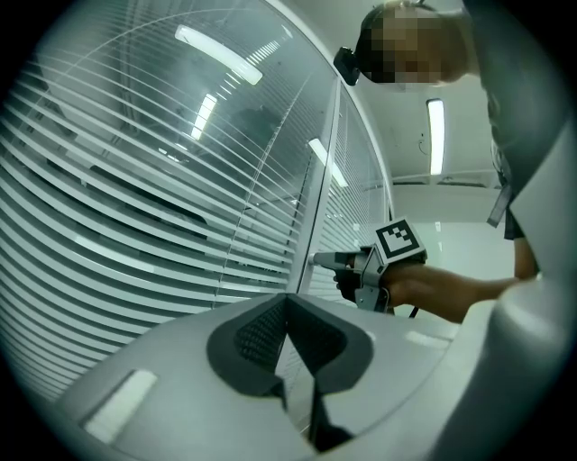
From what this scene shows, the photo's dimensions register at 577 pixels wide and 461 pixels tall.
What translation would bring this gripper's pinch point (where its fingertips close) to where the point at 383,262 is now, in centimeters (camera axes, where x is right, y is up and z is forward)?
(12.6, 0.7, 5.6)

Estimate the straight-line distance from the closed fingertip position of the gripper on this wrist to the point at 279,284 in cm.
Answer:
18.0

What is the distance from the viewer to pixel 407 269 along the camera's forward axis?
15.3 cm

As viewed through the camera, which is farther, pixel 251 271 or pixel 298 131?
pixel 298 131

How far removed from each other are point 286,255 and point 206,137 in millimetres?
267

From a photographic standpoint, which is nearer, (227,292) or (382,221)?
(227,292)

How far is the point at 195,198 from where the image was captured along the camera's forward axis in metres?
0.17

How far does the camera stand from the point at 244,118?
0.21 m

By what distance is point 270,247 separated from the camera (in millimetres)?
266

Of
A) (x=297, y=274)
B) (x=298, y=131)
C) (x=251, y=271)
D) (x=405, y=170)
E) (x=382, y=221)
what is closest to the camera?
(x=251, y=271)

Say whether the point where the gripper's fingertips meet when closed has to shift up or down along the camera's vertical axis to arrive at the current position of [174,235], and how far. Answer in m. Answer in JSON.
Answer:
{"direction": "up", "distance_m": 0.046}

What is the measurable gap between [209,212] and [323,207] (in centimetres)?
26.0

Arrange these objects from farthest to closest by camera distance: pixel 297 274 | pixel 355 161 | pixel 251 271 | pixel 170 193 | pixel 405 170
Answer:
pixel 405 170
pixel 355 161
pixel 297 274
pixel 251 271
pixel 170 193

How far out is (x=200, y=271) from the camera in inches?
6.78

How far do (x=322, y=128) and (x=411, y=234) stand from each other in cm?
46.5

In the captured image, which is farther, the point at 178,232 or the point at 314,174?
the point at 314,174

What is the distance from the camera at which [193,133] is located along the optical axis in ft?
0.50

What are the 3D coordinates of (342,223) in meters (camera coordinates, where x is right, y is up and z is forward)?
(0.205, 0.023, 0.498)

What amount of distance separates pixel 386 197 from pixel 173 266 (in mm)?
1971

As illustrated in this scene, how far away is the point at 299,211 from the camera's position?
12.81 inches

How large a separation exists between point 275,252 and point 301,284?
0.294 ft

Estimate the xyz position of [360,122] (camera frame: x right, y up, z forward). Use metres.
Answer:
(0.591, 0.892, 0.870)

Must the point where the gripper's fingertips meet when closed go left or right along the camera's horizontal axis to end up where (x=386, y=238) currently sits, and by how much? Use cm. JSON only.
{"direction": "right", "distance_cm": 14.0}

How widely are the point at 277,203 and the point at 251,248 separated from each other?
11.0cm

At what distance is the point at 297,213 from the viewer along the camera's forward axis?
1.052 ft

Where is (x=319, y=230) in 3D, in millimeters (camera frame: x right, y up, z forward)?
(75, -1, 323)

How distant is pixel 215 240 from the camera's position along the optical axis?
7.56 inches
